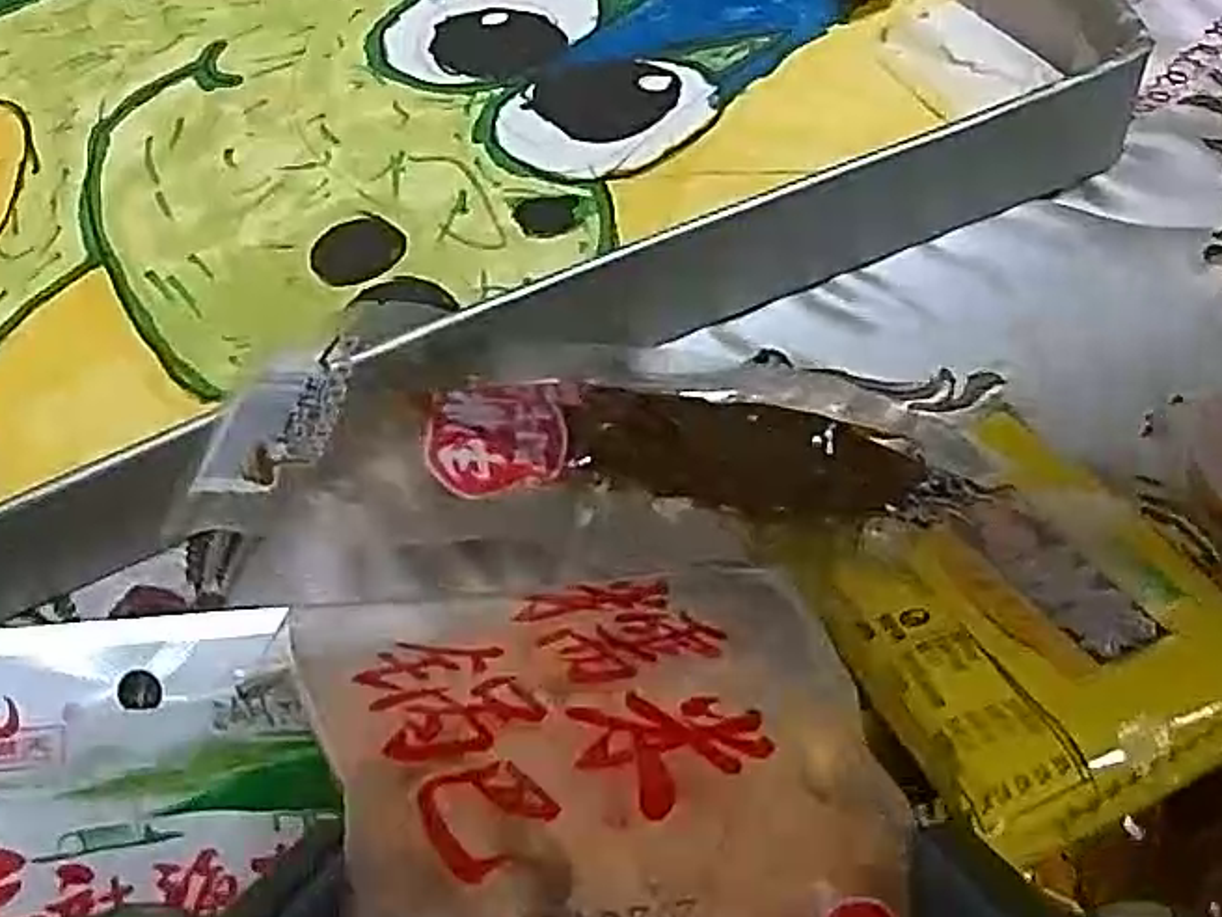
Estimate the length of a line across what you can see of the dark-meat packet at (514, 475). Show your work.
True size ≈ 12.8 cm
Edge pixels: (194, 478), (995, 471)
Size in pixels = √((995 − 194)² + (478 − 471)²) = 801 px
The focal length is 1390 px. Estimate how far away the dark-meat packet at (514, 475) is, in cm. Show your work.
Depth = focal length × true size / size in pixels = 1390 × 12.8 / 801 = 22.2 cm
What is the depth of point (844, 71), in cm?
31.0
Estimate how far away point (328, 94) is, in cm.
31.4
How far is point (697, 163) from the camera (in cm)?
29.6
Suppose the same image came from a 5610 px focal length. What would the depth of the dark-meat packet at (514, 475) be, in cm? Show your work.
Depth = focal length × true size / size in pixels = 5610 × 12.8 / 801 = 89.6 cm
